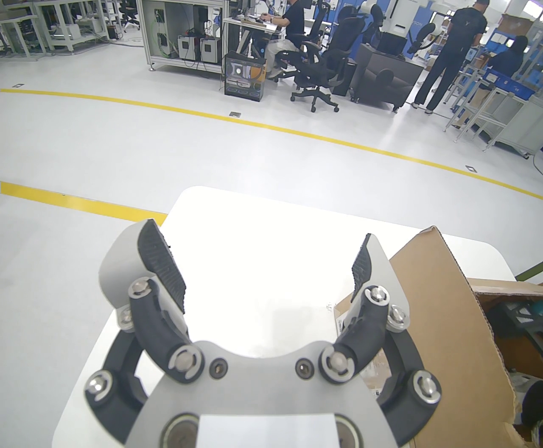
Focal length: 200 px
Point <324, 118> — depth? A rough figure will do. 2.4 m
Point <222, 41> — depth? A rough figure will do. 2.5 m
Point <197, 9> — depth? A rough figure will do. 2.5 m
